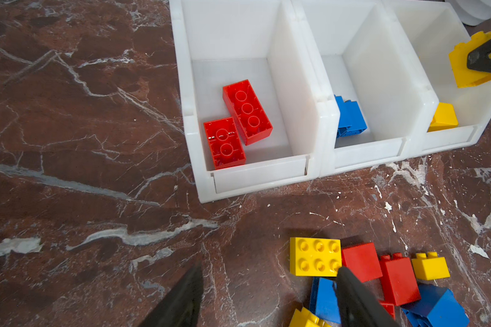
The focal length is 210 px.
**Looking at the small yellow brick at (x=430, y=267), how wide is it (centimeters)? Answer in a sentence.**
The physical width of the small yellow brick at (x=430, y=267) comes out to 3.7 centimetres.

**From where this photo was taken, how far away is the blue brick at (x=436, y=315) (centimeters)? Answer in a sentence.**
The distance from the camera to the blue brick at (x=436, y=315) is 20.0 centimetres.

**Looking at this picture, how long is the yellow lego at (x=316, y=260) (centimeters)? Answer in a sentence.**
The estimate for the length of the yellow lego at (x=316, y=260) is 5.1 centimetres.

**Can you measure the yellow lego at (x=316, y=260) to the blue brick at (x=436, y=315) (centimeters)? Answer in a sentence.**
From the yellow lego at (x=316, y=260) to the blue brick at (x=436, y=315) it is 12.4 centimetres.

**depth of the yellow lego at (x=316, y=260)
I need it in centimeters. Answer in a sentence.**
The yellow lego at (x=316, y=260) lies at roughly 20.3 centimetres from the camera.

